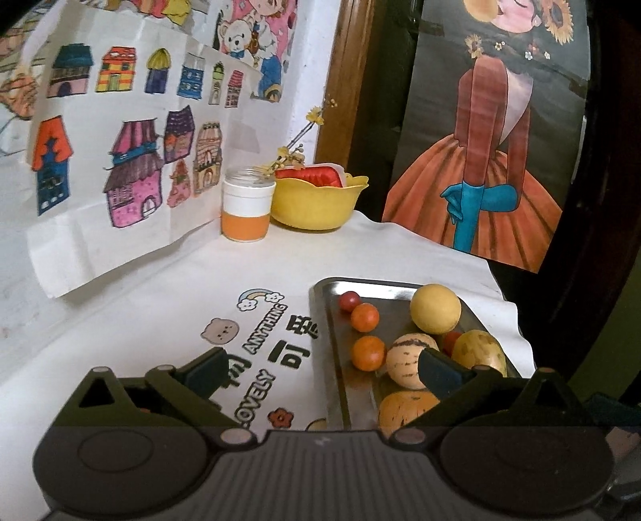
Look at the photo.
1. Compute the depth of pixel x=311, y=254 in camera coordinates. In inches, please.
I'd estimate 18.2 inches.
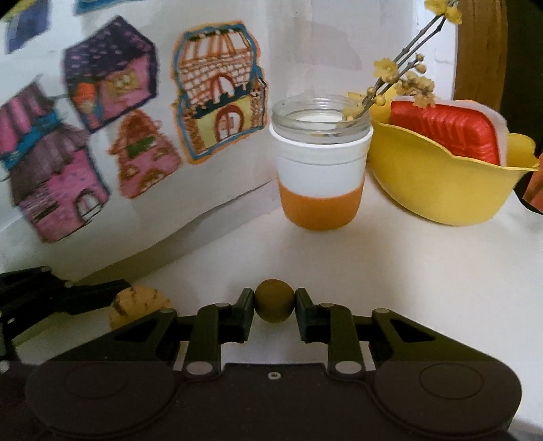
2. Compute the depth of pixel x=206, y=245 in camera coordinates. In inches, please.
I'd estimate 9.2 inches.
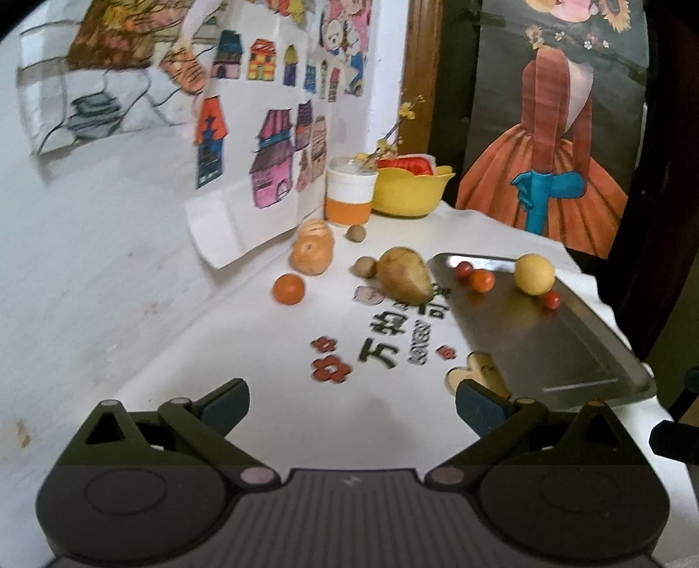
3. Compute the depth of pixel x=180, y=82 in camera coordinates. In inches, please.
I'd estimate 7.0 inches.
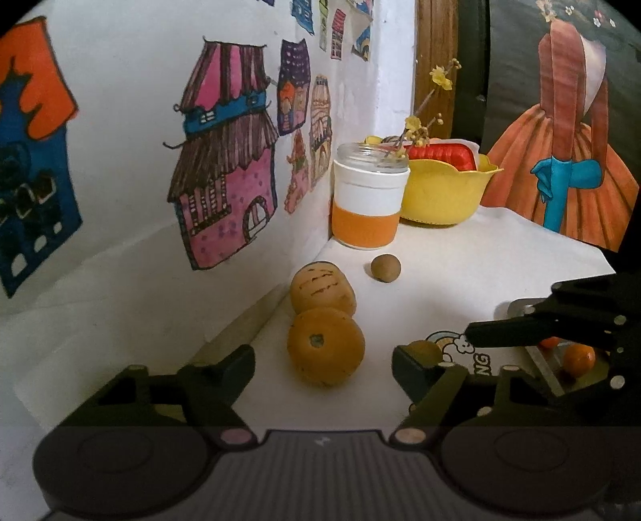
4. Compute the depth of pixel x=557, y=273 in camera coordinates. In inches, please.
I'd estimate 12.4 inches.
